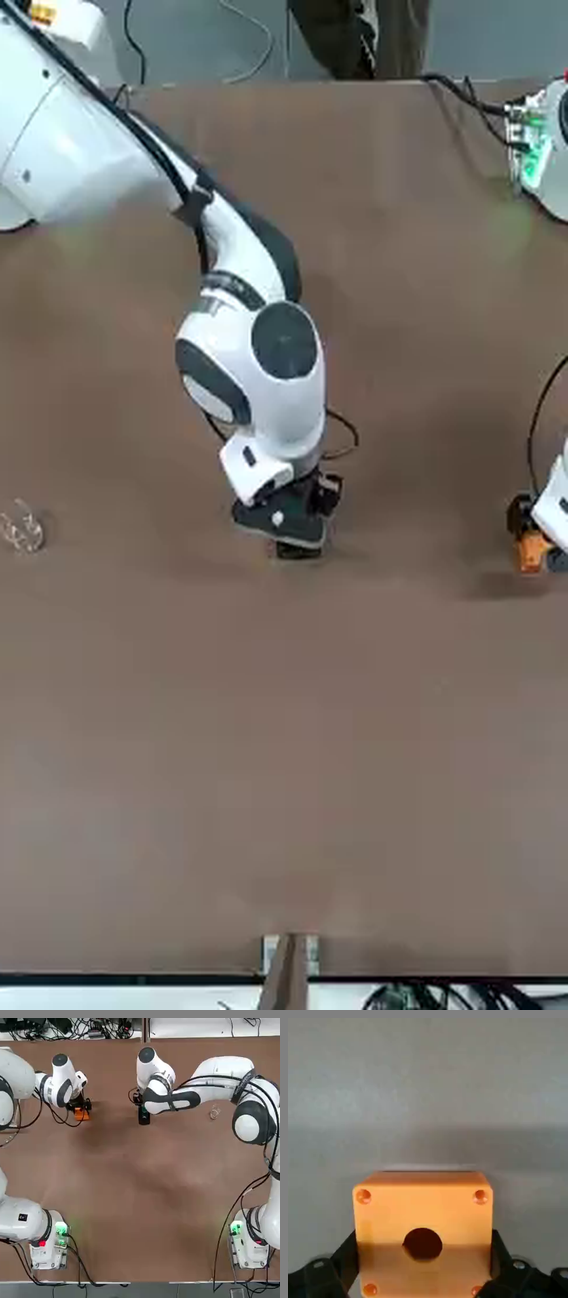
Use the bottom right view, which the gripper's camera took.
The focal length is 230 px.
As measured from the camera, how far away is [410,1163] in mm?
162

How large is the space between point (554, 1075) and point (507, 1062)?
33 millimetres

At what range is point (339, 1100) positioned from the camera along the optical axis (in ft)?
0.525

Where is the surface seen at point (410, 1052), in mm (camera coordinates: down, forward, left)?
(-70, 152, 12)

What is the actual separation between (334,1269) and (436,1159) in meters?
0.090

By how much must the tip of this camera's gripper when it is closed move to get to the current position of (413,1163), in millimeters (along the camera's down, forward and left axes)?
(-49, 7, 10)

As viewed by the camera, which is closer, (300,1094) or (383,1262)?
(383,1262)

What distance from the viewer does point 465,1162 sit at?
159 millimetres

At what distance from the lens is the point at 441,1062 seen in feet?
0.496

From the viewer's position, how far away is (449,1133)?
15.7 centimetres

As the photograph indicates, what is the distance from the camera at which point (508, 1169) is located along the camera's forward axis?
15.7cm

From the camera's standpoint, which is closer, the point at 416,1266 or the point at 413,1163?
the point at 416,1266

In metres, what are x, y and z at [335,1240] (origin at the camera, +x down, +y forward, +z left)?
(0.063, 0.175, 0.070)

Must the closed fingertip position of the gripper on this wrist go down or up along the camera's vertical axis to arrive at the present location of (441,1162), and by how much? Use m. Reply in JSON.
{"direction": "up", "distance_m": 0.050}

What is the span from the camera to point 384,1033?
0.497 feet

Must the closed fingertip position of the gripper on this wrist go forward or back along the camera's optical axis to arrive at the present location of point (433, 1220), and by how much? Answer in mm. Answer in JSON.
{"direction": "back", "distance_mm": 33}

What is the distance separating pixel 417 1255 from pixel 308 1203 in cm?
9.6

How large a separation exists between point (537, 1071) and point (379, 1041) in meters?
0.107

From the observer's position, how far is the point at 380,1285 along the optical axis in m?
0.128

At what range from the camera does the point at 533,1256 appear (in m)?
0.164

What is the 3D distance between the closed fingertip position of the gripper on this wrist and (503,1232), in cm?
5.7

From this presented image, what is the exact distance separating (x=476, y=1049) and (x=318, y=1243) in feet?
0.599

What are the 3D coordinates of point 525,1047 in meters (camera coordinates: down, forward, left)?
(-0.073, 0.145, -0.064)

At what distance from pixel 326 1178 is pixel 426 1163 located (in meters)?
0.075

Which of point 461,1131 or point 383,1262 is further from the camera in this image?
point 461,1131
